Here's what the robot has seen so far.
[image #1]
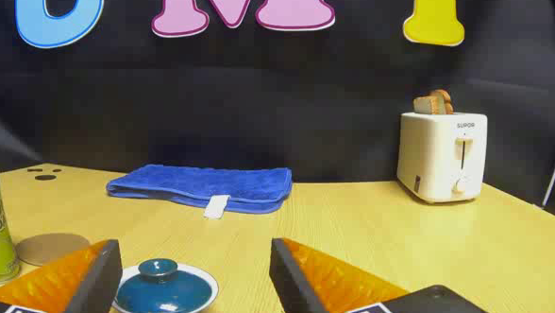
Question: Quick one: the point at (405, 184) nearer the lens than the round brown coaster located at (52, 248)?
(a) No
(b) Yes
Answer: (a)

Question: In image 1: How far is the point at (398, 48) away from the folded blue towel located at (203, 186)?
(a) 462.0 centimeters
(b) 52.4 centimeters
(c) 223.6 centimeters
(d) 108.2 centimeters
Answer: (b)

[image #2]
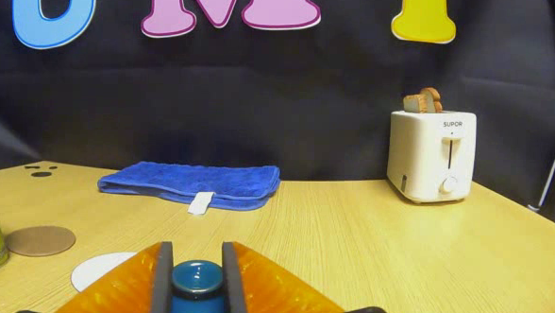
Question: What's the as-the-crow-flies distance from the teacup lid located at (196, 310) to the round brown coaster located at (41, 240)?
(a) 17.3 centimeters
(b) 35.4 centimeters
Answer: (b)

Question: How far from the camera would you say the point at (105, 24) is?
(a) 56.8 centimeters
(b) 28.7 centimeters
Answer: (a)

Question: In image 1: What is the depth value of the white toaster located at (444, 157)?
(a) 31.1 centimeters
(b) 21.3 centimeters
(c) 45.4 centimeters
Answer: (c)

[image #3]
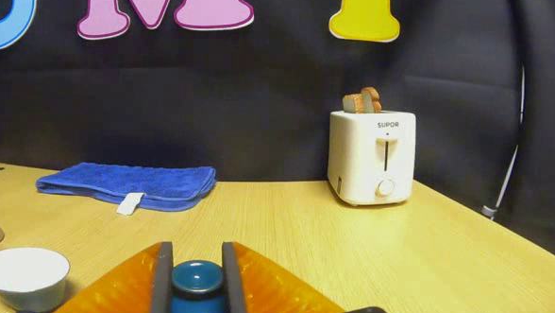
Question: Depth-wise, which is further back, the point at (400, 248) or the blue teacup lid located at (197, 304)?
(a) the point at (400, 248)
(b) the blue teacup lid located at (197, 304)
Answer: (a)

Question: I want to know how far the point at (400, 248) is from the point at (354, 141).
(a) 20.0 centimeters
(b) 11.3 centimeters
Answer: (a)

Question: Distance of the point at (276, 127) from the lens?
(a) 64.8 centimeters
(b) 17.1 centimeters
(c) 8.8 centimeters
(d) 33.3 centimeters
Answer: (a)

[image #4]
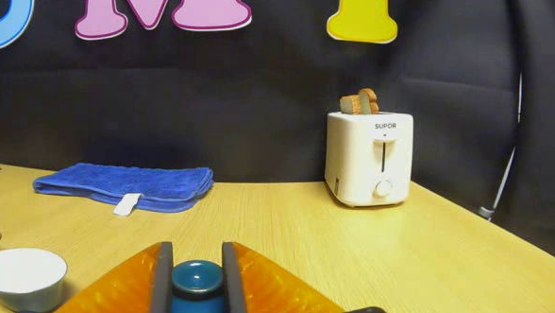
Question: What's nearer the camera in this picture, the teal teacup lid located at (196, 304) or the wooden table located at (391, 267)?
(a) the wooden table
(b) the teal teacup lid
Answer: (b)

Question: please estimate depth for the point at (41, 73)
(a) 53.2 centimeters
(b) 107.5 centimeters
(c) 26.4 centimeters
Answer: (a)

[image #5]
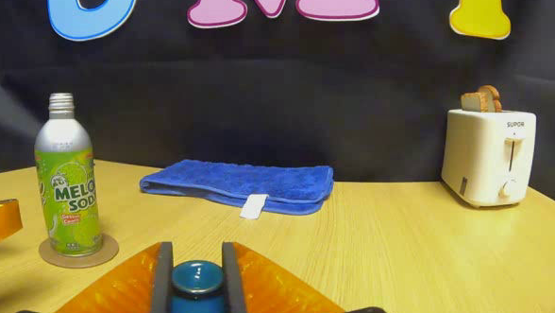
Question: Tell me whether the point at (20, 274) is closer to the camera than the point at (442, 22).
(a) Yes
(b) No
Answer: (a)

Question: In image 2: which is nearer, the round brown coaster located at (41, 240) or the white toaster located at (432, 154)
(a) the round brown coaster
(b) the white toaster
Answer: (a)

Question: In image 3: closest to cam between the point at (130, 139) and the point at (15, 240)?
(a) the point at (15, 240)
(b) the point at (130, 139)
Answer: (a)

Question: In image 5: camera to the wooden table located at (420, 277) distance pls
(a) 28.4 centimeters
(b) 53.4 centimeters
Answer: (a)

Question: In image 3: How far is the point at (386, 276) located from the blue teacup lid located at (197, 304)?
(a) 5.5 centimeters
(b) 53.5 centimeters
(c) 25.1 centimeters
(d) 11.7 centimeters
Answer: (c)

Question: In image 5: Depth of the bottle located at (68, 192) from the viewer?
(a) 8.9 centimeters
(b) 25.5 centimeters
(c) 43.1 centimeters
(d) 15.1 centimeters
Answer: (b)

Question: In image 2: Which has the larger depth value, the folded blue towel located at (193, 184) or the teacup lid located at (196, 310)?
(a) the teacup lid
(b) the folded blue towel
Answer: (b)

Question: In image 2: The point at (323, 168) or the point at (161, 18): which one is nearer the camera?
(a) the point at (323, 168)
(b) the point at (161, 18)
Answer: (b)

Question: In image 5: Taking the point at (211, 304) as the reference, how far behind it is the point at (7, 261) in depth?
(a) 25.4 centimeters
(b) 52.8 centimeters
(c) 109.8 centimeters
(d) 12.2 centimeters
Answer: (d)

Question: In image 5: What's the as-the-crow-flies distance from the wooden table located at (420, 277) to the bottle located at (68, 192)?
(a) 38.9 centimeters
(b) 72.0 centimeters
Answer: (a)

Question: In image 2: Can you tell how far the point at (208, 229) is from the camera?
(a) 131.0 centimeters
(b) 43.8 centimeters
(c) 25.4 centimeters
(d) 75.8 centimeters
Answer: (b)

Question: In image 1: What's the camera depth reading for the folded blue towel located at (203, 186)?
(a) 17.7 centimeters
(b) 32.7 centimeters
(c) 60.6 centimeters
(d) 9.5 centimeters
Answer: (c)

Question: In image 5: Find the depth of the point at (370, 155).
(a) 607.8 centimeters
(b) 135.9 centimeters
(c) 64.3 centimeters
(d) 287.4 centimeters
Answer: (c)

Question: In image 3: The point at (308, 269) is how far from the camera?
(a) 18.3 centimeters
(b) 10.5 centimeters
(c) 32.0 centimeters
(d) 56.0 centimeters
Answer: (c)

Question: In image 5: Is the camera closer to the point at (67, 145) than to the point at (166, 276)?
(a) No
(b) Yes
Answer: (a)

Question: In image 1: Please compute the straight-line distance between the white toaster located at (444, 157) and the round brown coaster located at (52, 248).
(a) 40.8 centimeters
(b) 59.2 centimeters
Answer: (b)

